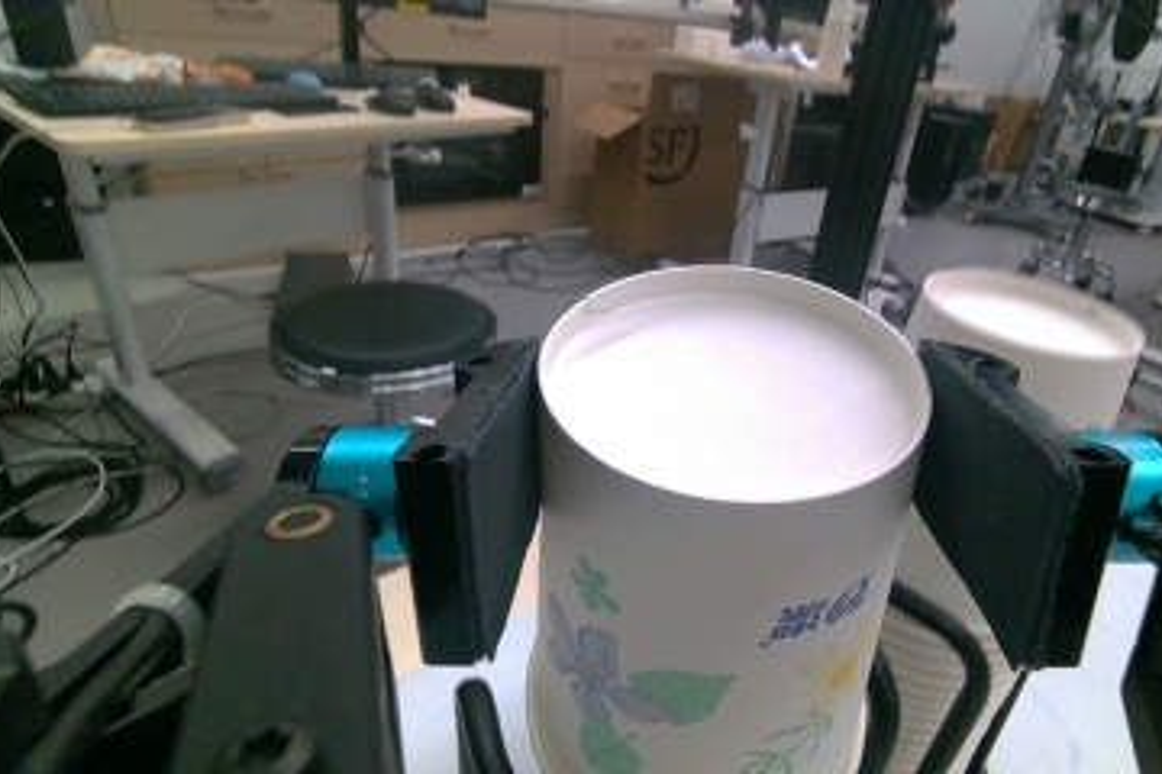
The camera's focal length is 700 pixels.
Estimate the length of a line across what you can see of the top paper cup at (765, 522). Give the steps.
True span ≈ 4.7 cm
Edge pixels: (542, 516), (903, 527)
Apparent span = √((903 - 542)² + (527 - 516)²) = 361 px
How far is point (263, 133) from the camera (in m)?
1.04
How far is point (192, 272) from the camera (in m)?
2.04
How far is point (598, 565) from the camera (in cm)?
8.7
